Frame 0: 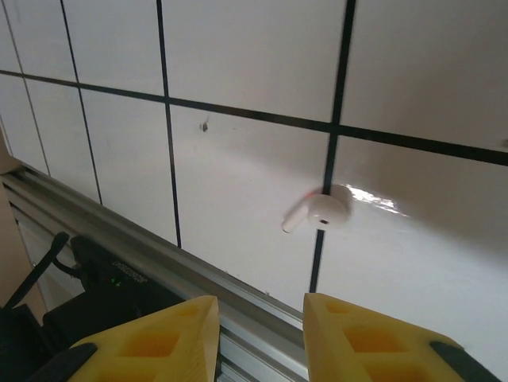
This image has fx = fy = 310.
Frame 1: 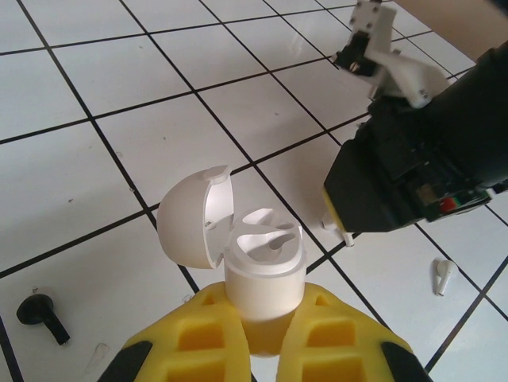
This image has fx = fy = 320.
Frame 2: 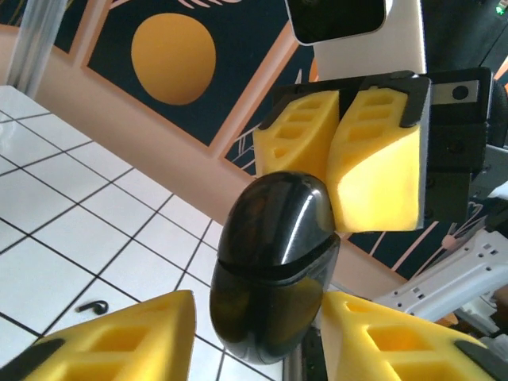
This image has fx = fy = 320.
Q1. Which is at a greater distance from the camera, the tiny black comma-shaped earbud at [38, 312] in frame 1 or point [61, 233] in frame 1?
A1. Point [61, 233] in frame 1

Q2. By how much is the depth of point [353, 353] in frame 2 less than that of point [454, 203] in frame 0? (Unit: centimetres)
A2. 4.0 centimetres

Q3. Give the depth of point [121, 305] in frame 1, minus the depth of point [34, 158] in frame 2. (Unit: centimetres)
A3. -32.3 centimetres

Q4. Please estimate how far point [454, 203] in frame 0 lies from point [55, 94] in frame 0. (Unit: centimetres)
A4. 28.8 centimetres

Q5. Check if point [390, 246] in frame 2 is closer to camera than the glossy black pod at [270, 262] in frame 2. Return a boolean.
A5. False

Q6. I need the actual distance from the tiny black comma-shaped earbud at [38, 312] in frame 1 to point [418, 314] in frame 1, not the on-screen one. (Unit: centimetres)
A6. 25.4 centimetres

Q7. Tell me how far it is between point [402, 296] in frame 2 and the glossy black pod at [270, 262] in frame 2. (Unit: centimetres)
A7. 42.5 centimetres

